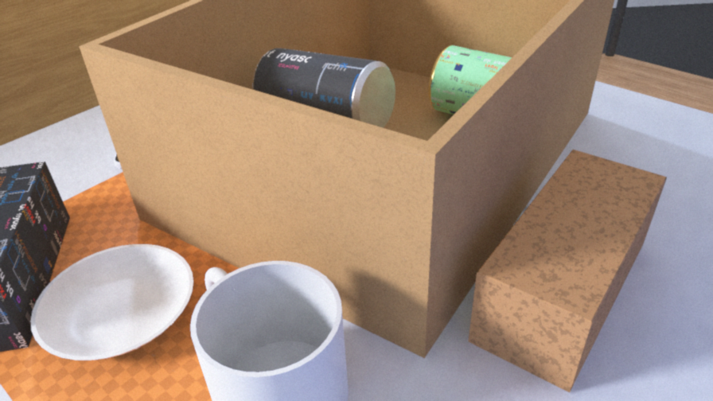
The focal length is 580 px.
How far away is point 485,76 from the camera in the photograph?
59.9 centimetres

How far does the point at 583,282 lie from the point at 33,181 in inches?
17.12

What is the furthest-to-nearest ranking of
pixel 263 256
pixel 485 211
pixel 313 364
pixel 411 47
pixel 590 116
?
pixel 411 47 → pixel 590 116 → pixel 263 256 → pixel 485 211 → pixel 313 364

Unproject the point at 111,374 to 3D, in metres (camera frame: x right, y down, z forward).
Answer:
(-0.171, 0.122, 0.403)

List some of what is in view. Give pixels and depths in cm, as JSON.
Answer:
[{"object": "bowl", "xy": [111, 302], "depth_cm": 45.1}, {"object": "box", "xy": [563, 266], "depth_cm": 37.1}, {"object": "mug", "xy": [270, 334], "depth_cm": 40.8}, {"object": "can", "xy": [329, 83], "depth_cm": 49.0}]

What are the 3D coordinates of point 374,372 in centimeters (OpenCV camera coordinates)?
(1.2, 11.9, 39.7)

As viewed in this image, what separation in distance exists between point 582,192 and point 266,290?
0.243 metres

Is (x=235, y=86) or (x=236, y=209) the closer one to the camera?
(x=235, y=86)

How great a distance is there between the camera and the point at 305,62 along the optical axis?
512 mm

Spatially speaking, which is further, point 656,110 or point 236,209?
point 656,110

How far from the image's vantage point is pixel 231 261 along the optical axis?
48.4 centimetres

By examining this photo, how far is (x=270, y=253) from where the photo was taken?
17.40 inches

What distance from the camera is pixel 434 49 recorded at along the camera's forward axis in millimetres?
720

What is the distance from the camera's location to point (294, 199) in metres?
0.388

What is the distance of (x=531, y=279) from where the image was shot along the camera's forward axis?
1.193ft

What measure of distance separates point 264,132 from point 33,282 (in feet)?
0.768

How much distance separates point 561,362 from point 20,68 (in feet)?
2.818

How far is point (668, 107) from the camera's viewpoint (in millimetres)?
667
